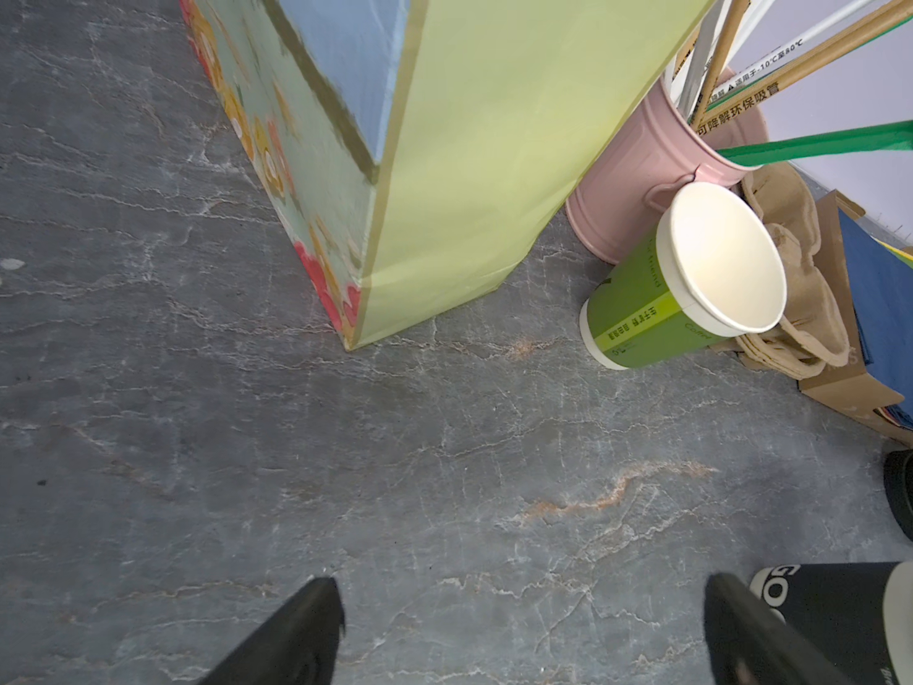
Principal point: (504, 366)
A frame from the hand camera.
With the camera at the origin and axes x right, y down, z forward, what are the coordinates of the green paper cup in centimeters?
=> (9.6, -3.8, 21.7)
